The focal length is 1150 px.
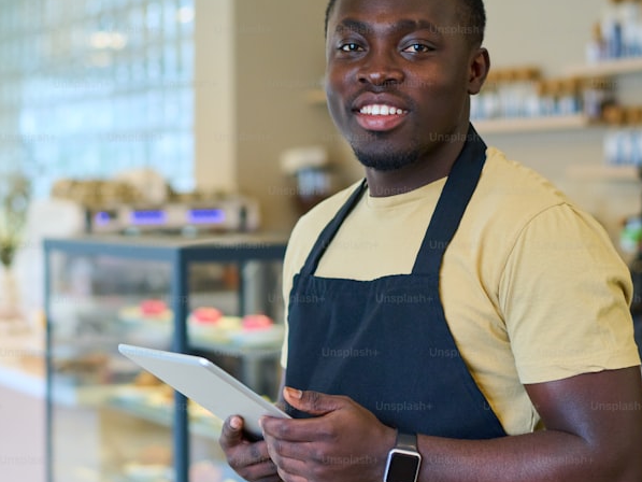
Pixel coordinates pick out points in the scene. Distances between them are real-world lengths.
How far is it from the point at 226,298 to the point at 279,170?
2.47m

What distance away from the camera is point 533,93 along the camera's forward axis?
4347mm

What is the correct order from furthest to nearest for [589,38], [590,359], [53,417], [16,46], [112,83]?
[16,46] → [112,83] → [589,38] → [53,417] → [590,359]

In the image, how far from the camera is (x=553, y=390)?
1.23 meters

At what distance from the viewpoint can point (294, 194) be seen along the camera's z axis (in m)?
5.28

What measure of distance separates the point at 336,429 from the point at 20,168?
6.37 metres

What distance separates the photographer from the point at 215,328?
112 inches

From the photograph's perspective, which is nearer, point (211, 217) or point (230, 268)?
point (230, 268)

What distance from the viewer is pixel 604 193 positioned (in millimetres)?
4196

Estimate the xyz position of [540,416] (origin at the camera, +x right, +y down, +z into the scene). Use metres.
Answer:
(0.24, 0.19, 1.28)

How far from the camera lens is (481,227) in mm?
1325

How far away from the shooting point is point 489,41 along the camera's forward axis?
4.68m

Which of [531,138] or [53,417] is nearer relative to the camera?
[53,417]

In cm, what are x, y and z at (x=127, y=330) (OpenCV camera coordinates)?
(-54, 25, 318)

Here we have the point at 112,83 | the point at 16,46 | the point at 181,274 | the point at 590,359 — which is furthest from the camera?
the point at 16,46

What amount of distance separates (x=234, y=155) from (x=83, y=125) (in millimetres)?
1723

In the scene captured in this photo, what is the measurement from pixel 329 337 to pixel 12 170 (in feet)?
20.7

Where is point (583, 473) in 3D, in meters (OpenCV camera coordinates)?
(0.27, 0.24, 1.22)

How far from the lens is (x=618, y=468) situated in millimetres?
1232

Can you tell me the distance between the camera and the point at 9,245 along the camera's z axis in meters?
5.11

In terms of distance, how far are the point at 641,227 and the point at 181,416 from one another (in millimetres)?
1621

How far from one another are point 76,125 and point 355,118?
17.9 ft

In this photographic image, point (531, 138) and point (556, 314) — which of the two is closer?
point (556, 314)
